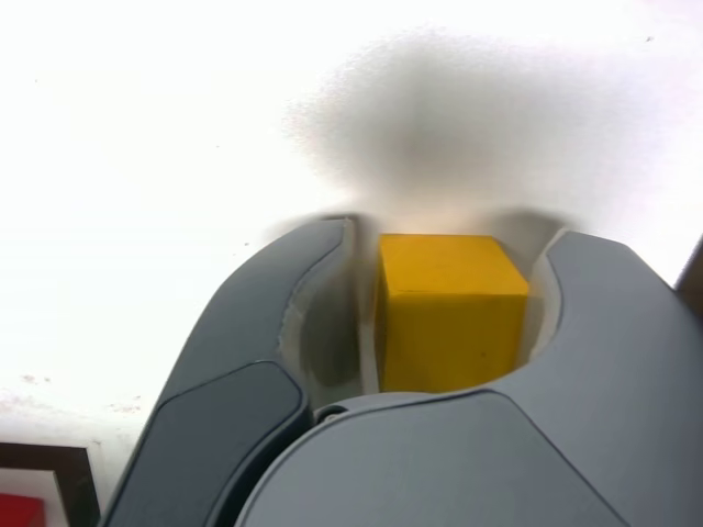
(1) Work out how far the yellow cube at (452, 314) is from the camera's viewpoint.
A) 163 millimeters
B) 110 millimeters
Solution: B) 110 millimeters
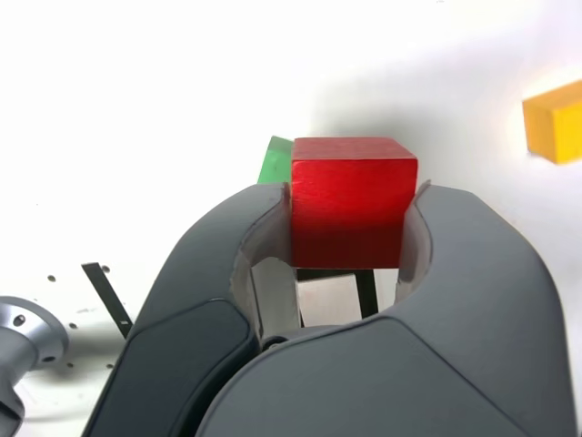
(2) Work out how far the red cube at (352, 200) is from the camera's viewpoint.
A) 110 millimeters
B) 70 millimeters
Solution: A) 110 millimeters
